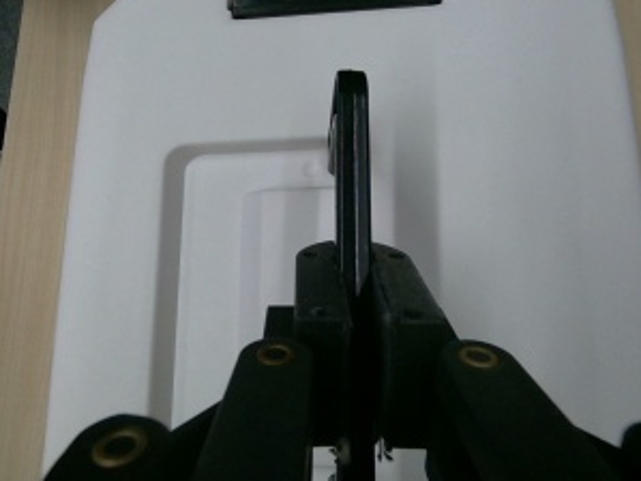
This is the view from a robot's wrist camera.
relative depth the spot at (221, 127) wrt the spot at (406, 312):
3.3 inches
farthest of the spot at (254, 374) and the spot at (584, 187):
the spot at (584, 187)
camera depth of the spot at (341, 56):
6.4 inches
